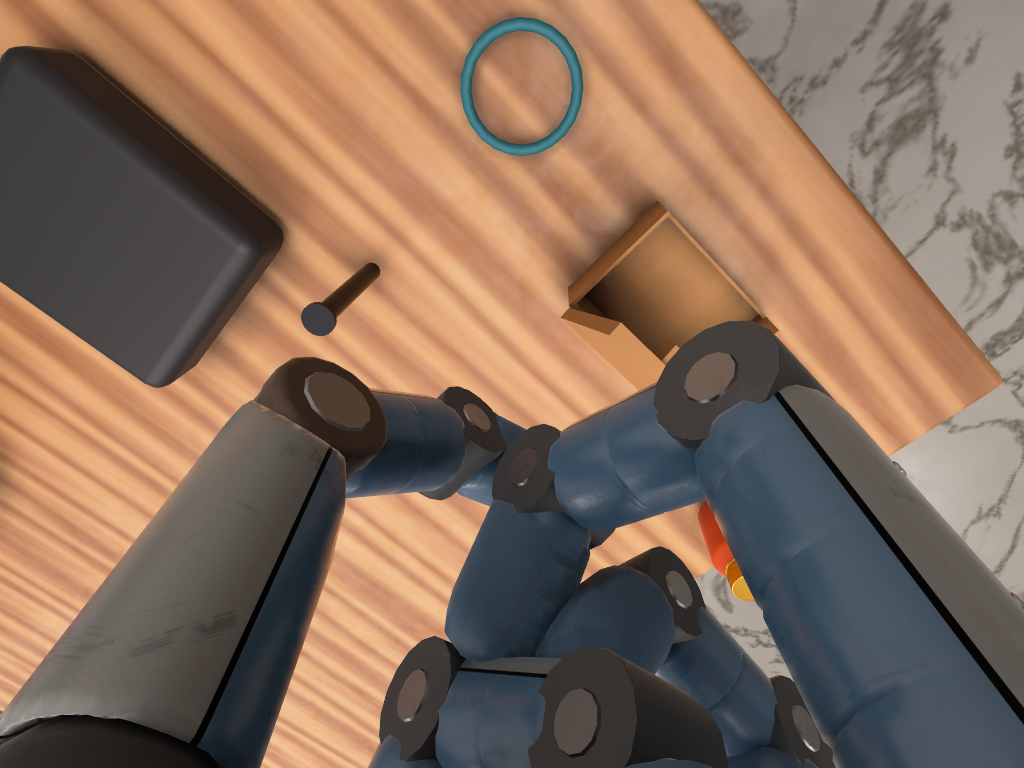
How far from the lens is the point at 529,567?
10.1cm

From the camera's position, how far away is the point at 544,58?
0.50 metres

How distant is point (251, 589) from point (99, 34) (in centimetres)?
66.4

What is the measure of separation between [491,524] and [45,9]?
0.68 m

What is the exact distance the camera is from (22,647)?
36.37 inches

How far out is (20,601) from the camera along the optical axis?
0.87 m

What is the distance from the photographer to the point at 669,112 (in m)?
0.51

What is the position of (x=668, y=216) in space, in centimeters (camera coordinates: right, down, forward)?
(14.6, -15.6, 52.9)

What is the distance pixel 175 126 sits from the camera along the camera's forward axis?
54.7cm

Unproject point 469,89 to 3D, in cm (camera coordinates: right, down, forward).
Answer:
(-3.8, -26.3, 50.7)

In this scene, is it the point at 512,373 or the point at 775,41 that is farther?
the point at 775,41

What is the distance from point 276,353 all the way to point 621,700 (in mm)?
647

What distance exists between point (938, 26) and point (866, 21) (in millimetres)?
133

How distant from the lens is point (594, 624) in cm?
9.9

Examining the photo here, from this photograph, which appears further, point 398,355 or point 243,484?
point 398,355

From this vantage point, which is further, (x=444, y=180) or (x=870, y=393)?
(x=870, y=393)

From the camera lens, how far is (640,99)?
0.51m

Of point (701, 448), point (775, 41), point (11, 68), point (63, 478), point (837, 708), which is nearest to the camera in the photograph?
point (837, 708)

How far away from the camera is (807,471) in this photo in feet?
0.22

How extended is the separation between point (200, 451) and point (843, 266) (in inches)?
30.13

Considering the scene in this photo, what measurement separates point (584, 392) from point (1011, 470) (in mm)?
1493

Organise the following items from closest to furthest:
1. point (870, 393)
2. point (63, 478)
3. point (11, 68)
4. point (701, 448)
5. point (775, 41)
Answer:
point (701, 448) < point (11, 68) < point (870, 393) < point (63, 478) < point (775, 41)

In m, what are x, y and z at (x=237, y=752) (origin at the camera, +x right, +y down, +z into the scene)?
(-0.026, 0.035, 0.053)
